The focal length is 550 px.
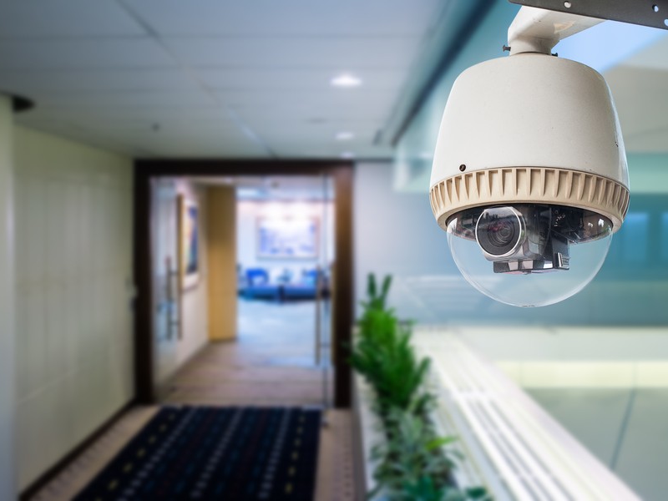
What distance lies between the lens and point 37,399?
358 cm

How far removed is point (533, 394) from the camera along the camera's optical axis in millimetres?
1619

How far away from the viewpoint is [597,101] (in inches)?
17.0

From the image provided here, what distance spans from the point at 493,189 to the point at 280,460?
396 cm

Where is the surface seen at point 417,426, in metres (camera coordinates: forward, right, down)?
(2.29, 0.35, 0.73)

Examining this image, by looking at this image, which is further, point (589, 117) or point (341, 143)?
point (341, 143)

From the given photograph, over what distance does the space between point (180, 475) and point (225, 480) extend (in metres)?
0.31

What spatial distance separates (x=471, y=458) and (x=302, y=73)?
64.8 inches

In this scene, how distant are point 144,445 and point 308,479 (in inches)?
54.7

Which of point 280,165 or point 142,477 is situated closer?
point 142,477

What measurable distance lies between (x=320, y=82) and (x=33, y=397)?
2.78 meters

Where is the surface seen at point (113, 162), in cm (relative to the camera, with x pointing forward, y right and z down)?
(470, -189, -75)

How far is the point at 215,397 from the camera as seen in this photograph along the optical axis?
18.0 feet

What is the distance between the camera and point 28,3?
4.93 feet

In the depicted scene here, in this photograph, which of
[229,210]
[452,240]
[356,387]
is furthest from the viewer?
[229,210]

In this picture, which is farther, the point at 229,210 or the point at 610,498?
the point at 229,210

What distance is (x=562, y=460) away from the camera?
4.90 ft

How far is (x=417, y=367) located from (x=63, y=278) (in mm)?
2566

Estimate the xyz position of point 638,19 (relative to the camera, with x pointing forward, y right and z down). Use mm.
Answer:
(442, 241, -183)

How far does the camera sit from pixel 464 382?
2578 millimetres

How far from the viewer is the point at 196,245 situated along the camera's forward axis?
23.7 feet

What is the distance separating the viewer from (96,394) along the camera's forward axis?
4417 mm

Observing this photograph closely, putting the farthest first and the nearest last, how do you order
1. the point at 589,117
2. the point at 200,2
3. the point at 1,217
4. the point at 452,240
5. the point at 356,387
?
the point at 356,387 → the point at 1,217 → the point at 200,2 → the point at 452,240 → the point at 589,117
